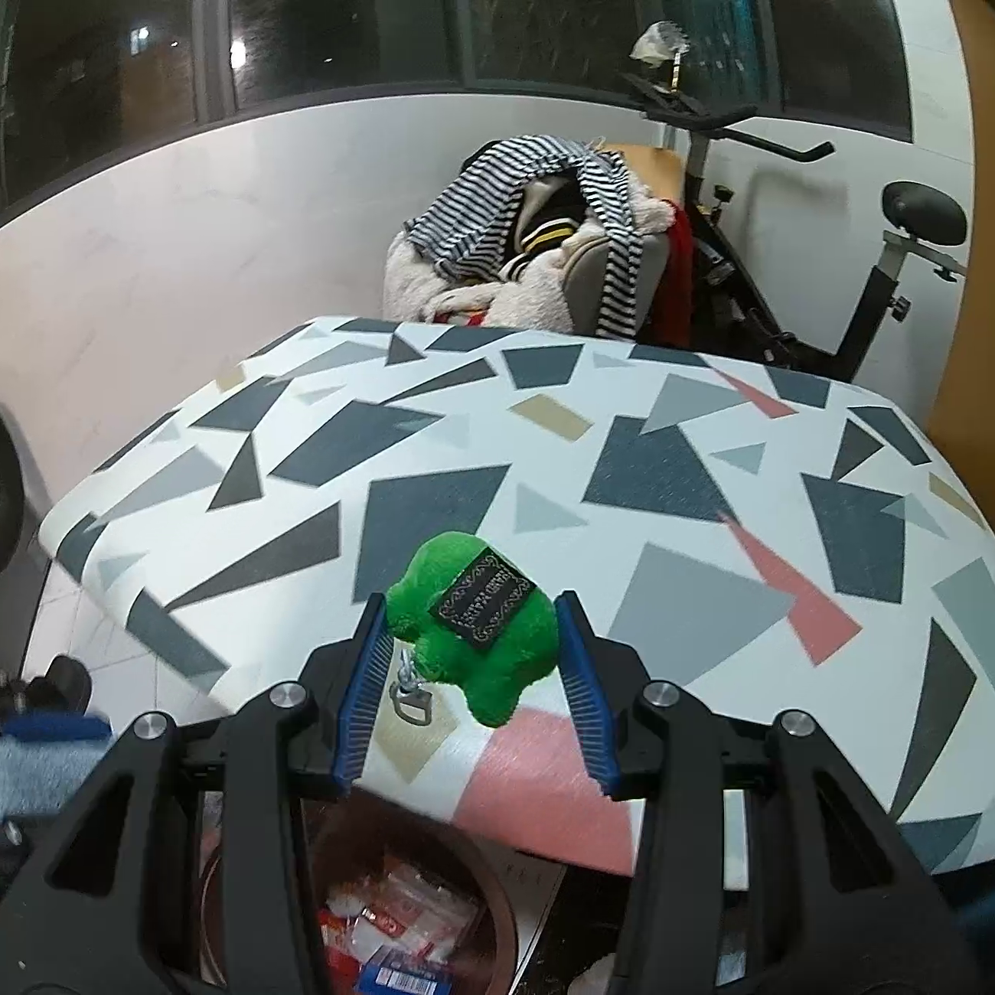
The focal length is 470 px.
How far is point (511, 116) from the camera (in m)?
1.029
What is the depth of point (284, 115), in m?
0.817
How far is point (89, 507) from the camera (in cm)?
38.1
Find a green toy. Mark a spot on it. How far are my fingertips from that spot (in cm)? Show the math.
Where the fingertips would meet: pixel (477, 620), depth ≈ 12.9 cm
Green toy: pixel (504, 650), depth ≈ 11.0 cm
Forward = object depth − fingertip depth = 11.0 − 12.9 = -1.9 cm
Right of the fingertips ≈ 0.6 cm
Down from the fingertips ≈ 0.3 cm
Straight-line distance = √(forward² + right² + down²) = √((-1.9)² + 0.6² + 0.3²) = 2.0 cm
